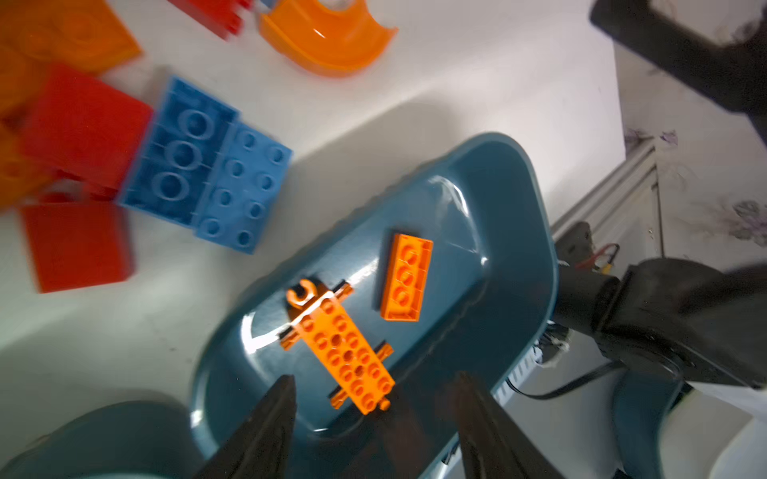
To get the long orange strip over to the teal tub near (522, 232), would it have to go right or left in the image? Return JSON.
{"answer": "right"}
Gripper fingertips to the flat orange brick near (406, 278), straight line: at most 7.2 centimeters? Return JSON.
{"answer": false}
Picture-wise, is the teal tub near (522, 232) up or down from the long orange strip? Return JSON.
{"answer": "up"}
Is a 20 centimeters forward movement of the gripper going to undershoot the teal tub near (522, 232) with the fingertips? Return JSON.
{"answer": false}
